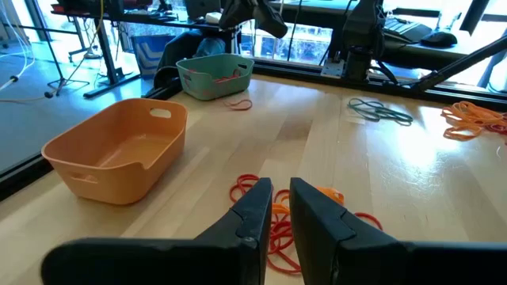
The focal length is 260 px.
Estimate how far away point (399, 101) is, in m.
0.562
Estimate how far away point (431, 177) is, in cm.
34.0
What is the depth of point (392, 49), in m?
0.797
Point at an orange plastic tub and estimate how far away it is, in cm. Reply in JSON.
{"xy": [109, 157], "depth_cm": 33.2}
